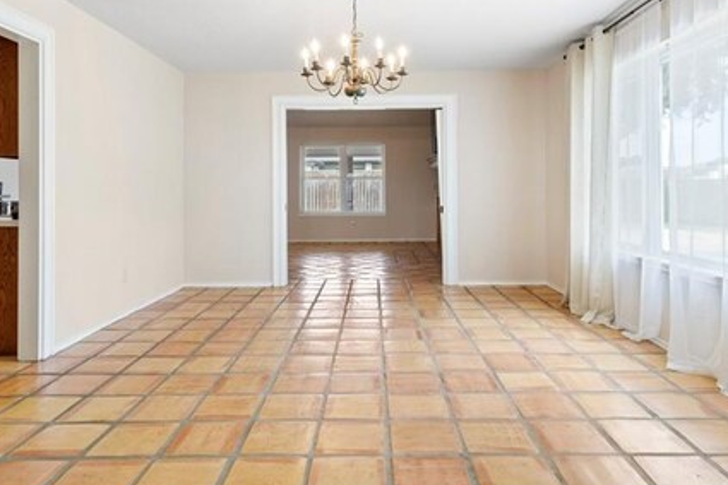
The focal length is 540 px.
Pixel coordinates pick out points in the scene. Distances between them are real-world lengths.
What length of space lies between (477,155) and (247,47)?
275 centimetres

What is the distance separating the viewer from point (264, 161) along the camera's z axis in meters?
6.11

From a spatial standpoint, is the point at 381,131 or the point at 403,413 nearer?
the point at 403,413

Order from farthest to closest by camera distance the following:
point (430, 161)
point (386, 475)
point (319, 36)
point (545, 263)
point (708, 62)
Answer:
point (430, 161) > point (545, 263) > point (319, 36) > point (708, 62) > point (386, 475)

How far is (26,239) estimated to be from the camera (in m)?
3.48

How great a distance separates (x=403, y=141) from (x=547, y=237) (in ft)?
20.0

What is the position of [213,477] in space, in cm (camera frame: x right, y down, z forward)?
(-56, 86, 206)

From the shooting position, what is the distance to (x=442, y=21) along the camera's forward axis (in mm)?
4155

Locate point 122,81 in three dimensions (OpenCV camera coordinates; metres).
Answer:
(-2.07, -1.39, 4.54)

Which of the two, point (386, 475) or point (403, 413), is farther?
point (403, 413)

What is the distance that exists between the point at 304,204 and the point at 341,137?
5.51 ft

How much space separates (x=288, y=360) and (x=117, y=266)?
1.99 m

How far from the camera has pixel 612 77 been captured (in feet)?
13.6

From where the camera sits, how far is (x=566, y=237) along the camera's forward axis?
5.42m

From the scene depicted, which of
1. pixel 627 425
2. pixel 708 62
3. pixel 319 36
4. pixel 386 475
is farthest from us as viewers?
pixel 319 36

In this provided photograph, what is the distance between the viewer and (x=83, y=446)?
7.57 ft

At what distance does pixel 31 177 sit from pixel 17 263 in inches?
22.7

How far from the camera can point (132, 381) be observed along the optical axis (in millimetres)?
3095

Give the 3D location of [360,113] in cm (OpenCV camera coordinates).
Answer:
(-7, -248, 1025)

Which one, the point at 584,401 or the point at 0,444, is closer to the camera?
the point at 0,444

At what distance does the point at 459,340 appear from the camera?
3907 millimetres

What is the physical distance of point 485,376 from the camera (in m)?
3.15

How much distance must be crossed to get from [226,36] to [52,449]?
3470mm
